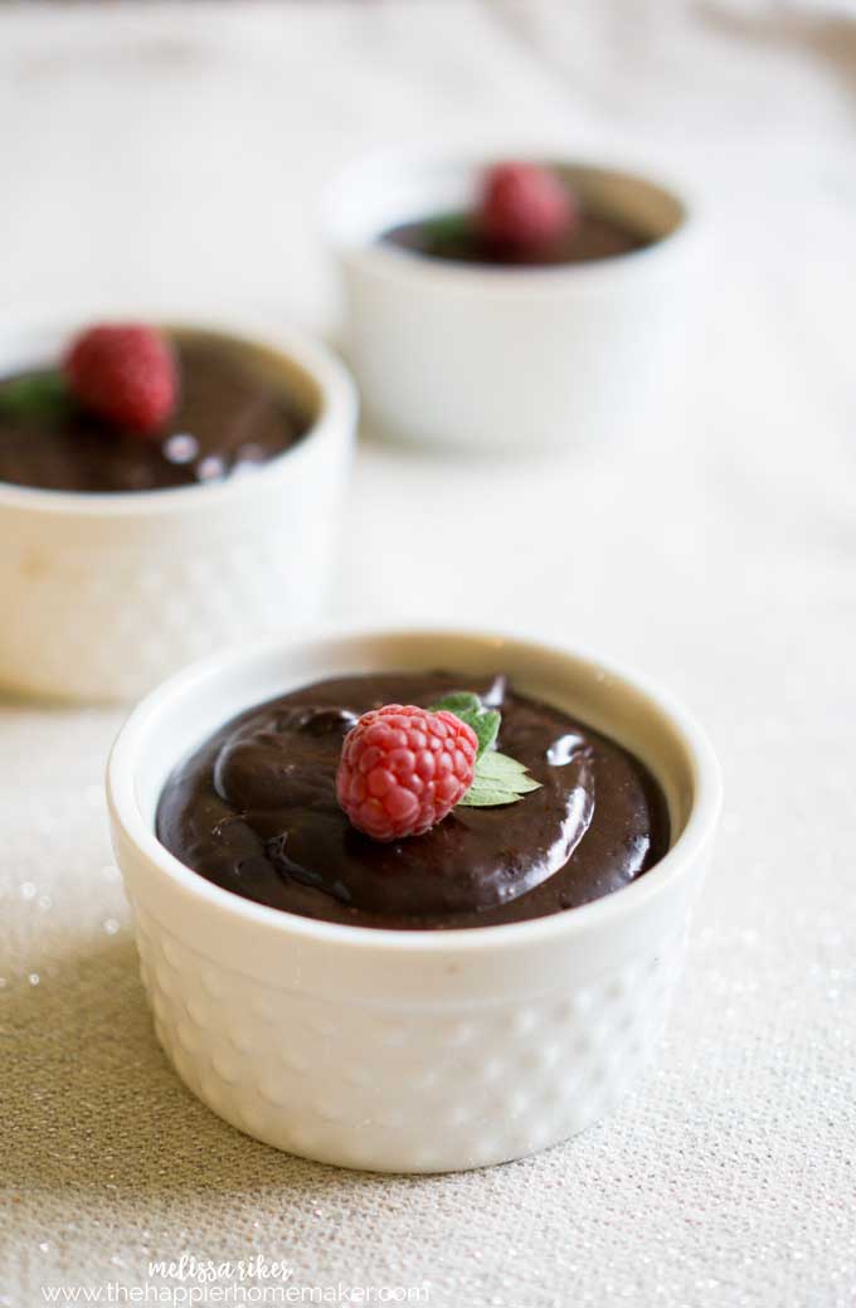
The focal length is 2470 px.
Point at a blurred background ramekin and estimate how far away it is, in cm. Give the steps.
Location: (509, 315)
Opposite edges: (344, 290), (682, 336)
Span in pixels = sqrt((682 - 344)^2 + (336 - 290)^2) = 341 px
Actual span: about 8.2 cm
Distance from the camera = focal length * actual span / span in pixels = 2470 * 8.2 / 341 = 59.4 cm
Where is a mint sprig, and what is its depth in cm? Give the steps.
Location: (489, 759)
Opposite edges: (460, 691), (507, 803)
Span in pixels = sqrt((507 - 460)^2 + (803 - 691)^2) = 121 px
Actual span: about 1.9 cm
Distance from the camera = focal length * actual span / span in pixels = 2470 * 1.9 / 121 = 38.8 cm
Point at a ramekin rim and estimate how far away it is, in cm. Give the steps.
Location: (416, 938)
Opposite edges: (106, 792), (714, 823)
Span in pixels = sqrt((714 - 106)^2 + (823 - 792)^2) = 609 px
Actual span: about 9.2 cm
Distance from the camera = focal length * actual span / span in pixels = 2470 * 9.2 / 609 = 37.3 cm
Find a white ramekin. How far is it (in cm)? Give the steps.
Location: (405, 993)
Opposite edges: (139, 935), (679, 946)
Span in pixels = sqrt((679 - 139)^2 + (946 - 935)^2) = 540 px
Actual span: about 8.0 cm
Distance from the camera = focal length * actual span / span in pixels = 2470 * 8.0 / 540 = 36.6 cm
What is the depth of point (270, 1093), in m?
0.37
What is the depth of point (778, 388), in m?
0.63
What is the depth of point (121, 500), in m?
0.47
